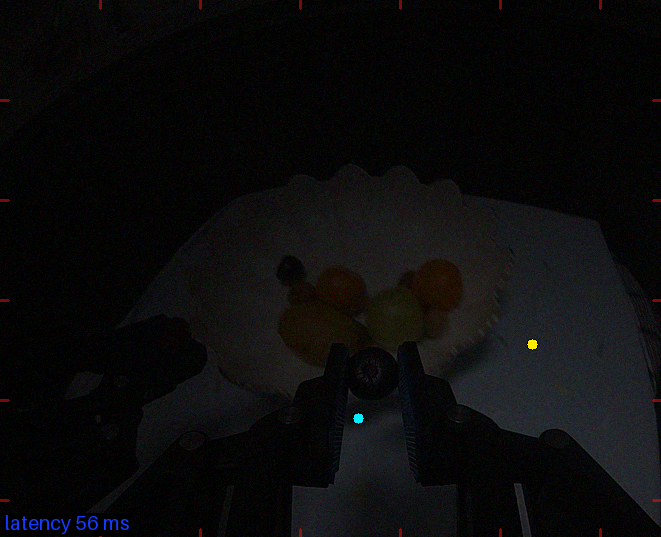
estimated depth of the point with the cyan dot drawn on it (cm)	22.7
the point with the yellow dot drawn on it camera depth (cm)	23.3
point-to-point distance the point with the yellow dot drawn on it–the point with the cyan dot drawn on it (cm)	15.8
